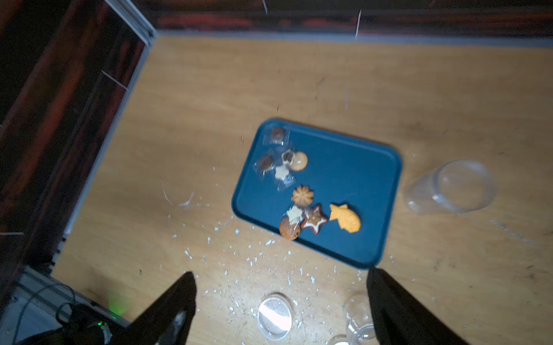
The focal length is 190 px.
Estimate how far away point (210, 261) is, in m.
0.409
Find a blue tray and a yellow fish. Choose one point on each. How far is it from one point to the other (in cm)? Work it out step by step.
Blue tray: at (352, 173), depth ≈ 38.6 cm
Yellow fish: at (348, 219), depth ≈ 35.2 cm
Difference in the image plane ≈ 8.1 cm
Depth difference = 38.6 − 35.2 = 3.4 cm
Straight-line distance = √(difference in the image plane² + depth difference²) = √(8.1² + 3.4²) = 8.8 cm
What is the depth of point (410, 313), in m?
0.070
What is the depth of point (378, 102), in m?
0.412
